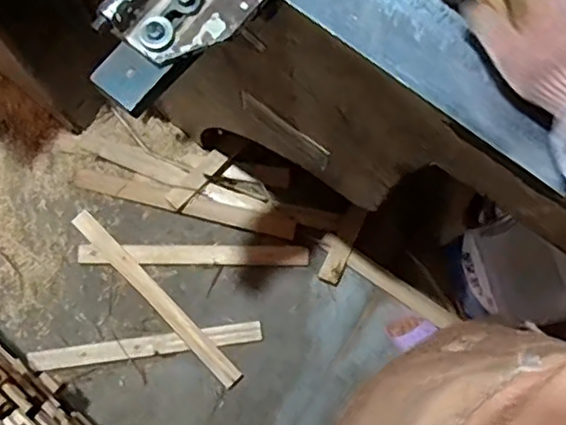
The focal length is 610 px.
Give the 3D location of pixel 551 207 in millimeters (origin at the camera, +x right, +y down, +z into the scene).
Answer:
(250, -4, 583)

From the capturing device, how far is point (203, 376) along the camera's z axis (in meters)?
1.258

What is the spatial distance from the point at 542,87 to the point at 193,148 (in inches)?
37.08

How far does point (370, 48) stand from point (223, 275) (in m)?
0.824

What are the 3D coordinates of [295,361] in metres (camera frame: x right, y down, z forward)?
(0.026, 0.314, 1.287)

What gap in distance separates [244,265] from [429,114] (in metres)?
0.798

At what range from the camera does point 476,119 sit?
569 millimetres

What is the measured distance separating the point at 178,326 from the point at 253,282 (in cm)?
18.6

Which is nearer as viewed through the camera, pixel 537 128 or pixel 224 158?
pixel 537 128

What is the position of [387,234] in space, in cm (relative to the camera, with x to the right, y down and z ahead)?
(23.0, 4.8, 135.4)

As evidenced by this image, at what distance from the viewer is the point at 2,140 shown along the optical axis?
1.379 m

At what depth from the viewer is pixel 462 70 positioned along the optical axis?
585 millimetres

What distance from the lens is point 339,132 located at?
782 mm

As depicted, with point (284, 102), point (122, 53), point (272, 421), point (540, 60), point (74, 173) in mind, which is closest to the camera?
point (540, 60)

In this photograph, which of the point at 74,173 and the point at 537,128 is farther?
the point at 74,173

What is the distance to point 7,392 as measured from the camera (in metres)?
0.854

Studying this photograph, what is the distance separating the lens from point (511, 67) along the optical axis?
542 millimetres

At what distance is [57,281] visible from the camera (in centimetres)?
131.6

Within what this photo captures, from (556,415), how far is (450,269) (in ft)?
3.660

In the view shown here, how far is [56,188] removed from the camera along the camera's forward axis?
137.3 centimetres

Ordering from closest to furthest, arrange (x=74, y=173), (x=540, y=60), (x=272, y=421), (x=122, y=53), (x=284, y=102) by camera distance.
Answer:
(x=540, y=60) < (x=122, y=53) < (x=284, y=102) < (x=272, y=421) < (x=74, y=173)

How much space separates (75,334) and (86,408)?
6.06 inches
